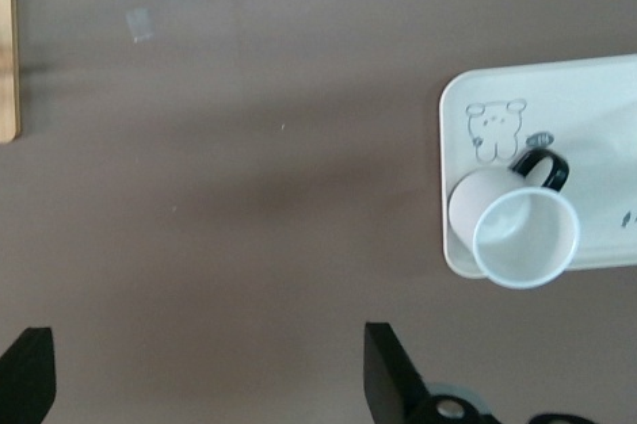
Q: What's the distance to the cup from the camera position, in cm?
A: 54.9
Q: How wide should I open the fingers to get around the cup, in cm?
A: 9.5
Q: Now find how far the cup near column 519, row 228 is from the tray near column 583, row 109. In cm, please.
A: 13.6
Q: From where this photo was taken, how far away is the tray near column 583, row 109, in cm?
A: 51.9
